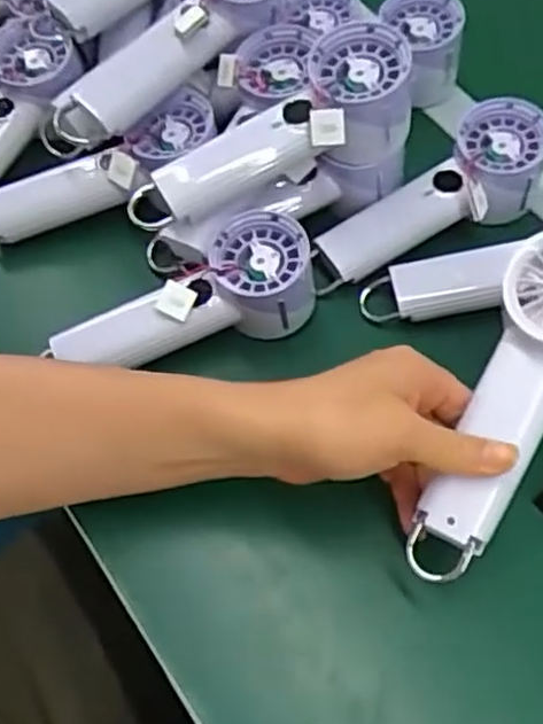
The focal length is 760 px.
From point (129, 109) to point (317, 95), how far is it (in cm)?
16.6

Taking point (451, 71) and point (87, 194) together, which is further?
point (451, 71)

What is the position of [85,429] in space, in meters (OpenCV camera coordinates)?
(-0.098, 0.036, 0.398)

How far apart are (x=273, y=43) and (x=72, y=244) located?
0.657ft

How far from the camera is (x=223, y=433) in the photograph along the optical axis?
39.3cm

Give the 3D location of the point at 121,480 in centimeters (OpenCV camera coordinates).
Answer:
(-8.4, 6.6, 41.9)

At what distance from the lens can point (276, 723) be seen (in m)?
0.441

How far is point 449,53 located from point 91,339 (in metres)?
0.351

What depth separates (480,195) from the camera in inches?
20.99

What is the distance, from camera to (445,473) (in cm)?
39.7

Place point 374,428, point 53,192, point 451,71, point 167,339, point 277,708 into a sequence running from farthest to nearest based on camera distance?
point 451,71
point 53,192
point 167,339
point 277,708
point 374,428

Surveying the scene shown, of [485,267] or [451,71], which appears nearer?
[485,267]

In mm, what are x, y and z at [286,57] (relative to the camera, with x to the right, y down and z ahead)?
(10, -211, 545)

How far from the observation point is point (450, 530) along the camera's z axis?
39.6cm

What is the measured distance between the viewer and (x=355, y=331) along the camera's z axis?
54.6cm

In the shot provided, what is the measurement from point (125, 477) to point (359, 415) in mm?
136

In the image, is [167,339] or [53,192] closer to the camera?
[167,339]

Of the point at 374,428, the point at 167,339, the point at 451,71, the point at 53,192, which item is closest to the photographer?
the point at 374,428

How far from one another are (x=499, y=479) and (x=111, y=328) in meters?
0.259

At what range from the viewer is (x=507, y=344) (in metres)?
0.415

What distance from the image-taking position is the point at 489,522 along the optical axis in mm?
392

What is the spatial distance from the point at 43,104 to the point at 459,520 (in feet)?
1.376

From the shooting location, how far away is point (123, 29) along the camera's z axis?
1.927 feet
